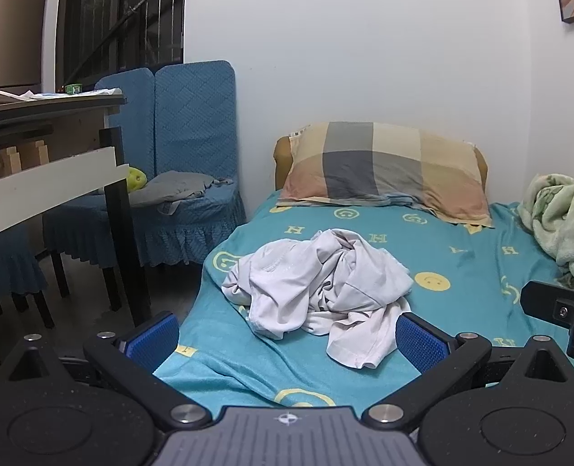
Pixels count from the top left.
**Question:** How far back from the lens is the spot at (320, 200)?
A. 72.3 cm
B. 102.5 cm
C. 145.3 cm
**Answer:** B.

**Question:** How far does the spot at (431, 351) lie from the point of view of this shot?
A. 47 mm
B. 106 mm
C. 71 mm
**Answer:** B.

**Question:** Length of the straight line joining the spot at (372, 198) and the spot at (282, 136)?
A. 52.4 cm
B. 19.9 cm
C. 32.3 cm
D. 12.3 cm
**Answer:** A.

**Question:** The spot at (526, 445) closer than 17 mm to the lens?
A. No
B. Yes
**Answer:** A.

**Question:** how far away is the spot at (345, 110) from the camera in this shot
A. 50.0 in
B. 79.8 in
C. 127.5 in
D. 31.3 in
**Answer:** A.

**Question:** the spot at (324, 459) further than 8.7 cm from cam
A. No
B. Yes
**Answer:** A.

